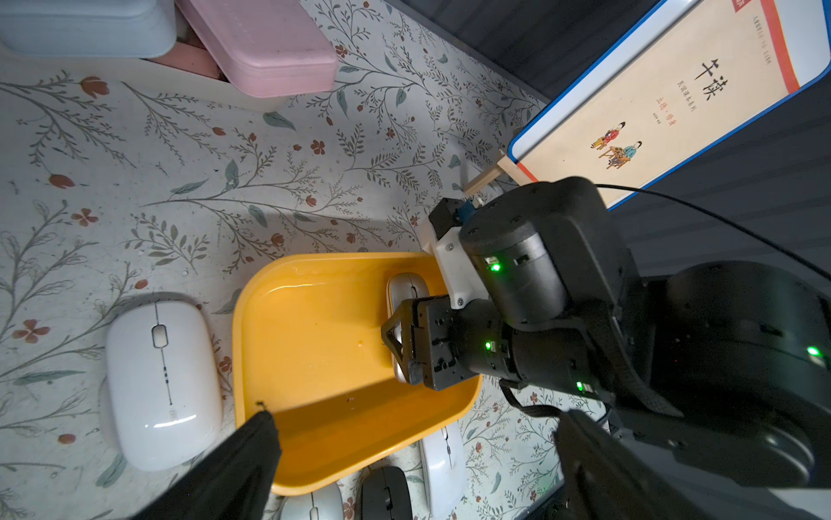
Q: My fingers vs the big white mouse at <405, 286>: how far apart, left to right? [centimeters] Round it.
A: Left: 1 cm.
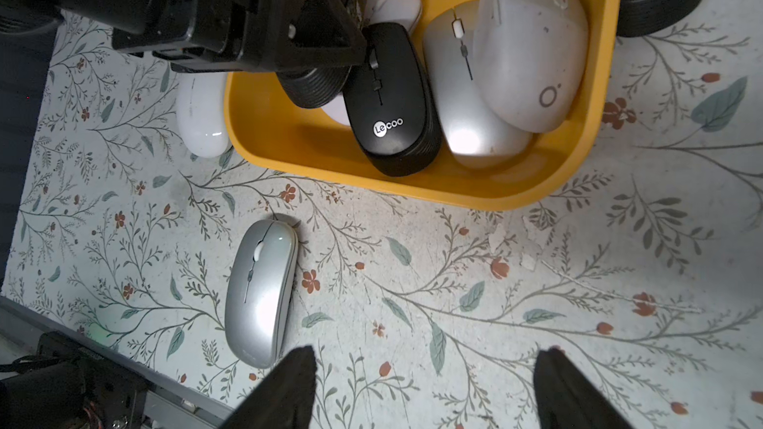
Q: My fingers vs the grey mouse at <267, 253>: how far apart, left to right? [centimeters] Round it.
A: Left: 13 cm.
